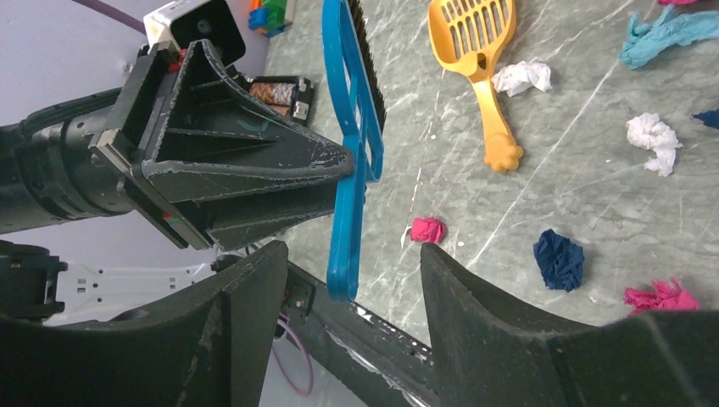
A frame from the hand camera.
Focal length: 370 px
Depth of pixel (359, 374) from the viewer in inches?
Roughly 20.4 inches.
In terms of distance from the camera, does pixel (520, 231) exceed pixel (412, 346)? Yes or no?
no
how far away is pixel (651, 126) from the camera in this shot
Measure in inches.
Somewhere near 12.0 inches.
Estimate the camera's range to pixel (668, 41). Measure in inches.
11.6 inches.
Give me the depth of pixel (372, 36). Measure in inches.
Looks like 23.0 inches.
